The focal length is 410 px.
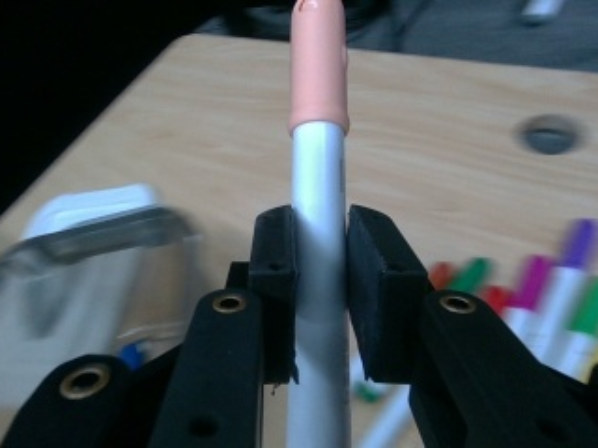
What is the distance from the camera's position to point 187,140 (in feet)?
1.641

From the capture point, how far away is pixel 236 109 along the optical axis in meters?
0.509

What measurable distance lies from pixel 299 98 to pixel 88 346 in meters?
0.344

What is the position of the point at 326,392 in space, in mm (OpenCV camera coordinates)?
(6, 37, 88)

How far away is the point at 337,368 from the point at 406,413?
7.95 inches

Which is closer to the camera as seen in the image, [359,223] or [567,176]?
[359,223]

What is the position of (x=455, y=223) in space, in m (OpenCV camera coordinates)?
(0.128, -0.001, 0.341)

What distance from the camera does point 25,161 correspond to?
27.43 inches

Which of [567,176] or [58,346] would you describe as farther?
[58,346]

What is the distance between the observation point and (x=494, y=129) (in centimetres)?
38.4

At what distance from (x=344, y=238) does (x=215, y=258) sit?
0.980 feet

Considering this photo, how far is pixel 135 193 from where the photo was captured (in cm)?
45.9

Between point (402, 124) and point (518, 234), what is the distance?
0.160 m

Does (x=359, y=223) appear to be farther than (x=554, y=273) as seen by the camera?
No

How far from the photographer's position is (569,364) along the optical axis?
0.252 meters

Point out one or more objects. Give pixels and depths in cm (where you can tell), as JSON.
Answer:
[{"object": "clear box", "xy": [71, 288]}, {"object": "salmon-pink cap", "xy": [318, 64], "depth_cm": 11.6}, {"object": "coloured markers", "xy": [557, 288], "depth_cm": 27.8}]

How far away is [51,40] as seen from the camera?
0.720 meters

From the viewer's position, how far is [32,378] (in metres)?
0.357
